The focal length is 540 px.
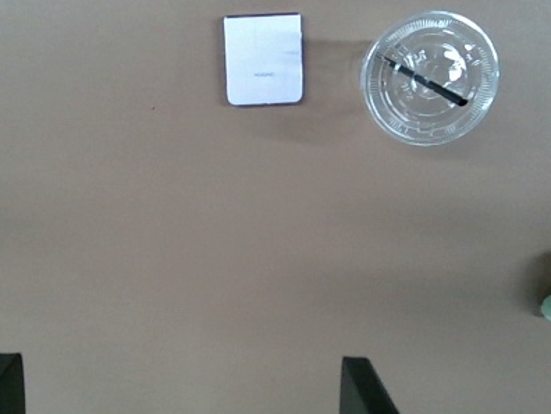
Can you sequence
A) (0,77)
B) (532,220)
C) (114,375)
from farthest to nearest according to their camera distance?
1. (114,375)
2. (532,220)
3. (0,77)

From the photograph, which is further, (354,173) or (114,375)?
(114,375)

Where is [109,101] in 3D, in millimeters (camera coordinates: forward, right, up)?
(535, -171, 109)

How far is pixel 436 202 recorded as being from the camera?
0.578 meters

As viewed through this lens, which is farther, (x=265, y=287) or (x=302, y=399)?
(x=302, y=399)

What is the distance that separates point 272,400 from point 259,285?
146mm

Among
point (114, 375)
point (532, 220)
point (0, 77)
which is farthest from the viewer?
point (114, 375)

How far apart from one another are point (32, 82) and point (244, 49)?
0.726ft

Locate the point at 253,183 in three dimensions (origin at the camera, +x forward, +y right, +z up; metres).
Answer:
(0.565, -0.024, 0.025)

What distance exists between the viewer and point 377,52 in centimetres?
39.8

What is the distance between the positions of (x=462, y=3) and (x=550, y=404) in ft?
1.489

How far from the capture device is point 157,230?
577 mm

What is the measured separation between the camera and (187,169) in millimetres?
559

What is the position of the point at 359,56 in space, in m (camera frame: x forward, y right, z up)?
(0.533, 0.082, 0.148)

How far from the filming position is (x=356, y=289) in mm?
603

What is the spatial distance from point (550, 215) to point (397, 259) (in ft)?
0.530

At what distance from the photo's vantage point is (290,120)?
548mm

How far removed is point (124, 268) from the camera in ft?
1.929

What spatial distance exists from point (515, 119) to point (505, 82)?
38 millimetres

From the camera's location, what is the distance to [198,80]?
53.3 cm

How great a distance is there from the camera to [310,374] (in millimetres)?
631

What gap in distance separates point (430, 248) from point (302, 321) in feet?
0.521

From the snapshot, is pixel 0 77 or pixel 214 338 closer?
pixel 0 77
